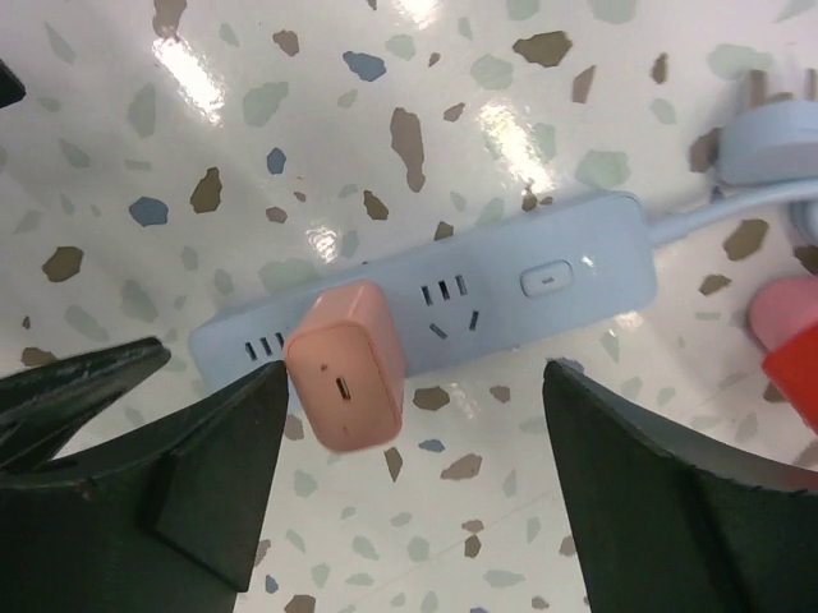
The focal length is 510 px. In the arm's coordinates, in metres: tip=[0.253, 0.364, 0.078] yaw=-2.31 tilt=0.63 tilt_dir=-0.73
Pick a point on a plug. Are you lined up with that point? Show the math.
Plug: pixel (345, 370)
Where the gripper would land if lowered vertically: (416, 337)
Gap right in the picture: about -0.019 m
Gap up in the picture: about 0.003 m
Picture right, in the arm's axes = (cos(yaw), sin(yaw)) = (cos(-2.31), sin(-2.31)) = (-0.674, -0.739)
Picture up, in the arm's axes = (-sin(yaw), cos(yaw)) = (0.739, -0.674)
Move = gap right * picture right + gap up * picture up = -0.019 * (-0.674, -0.739) + 0.003 * (0.739, -0.674) = (0.015, 0.012) m
Goal = tip + move = (0.253, 0.364) + (0.015, 0.012) = (0.268, 0.376) m
Length of the move = sqrt(0.015^2 + 0.012^2) = 0.019 m
Lined up (within 0.02 m)? 0.019 < 0.02, so yes
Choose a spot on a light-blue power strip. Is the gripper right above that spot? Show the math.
Light-blue power strip: pixel (543, 275)
Where the gripper would land if lowered vertically: (416, 337)
Gap right in the picture: about 0.046 m
Gap up in the picture: about 0.024 m
Picture right, in the arm's axes = (cos(yaw), sin(yaw)) = (cos(-2.31), sin(-2.31)) = (-0.674, -0.739)
Picture up, in the arm's axes = (-sin(yaw), cos(yaw)) = (0.739, -0.674)
Move = gap right * picture right + gap up * picture up = 0.046 * (-0.674, -0.739) + 0.024 * (0.739, -0.674) = (-0.013, -0.050) m
Goal = tip + move = (0.253, 0.364) + (-0.013, -0.050) = (0.240, 0.314) m
Length of the move = sqrt((-0.013)^2 + (-0.050)^2) = 0.052 m
Lined up (within 0.02 m)? 0.052 >= 0.02, so no
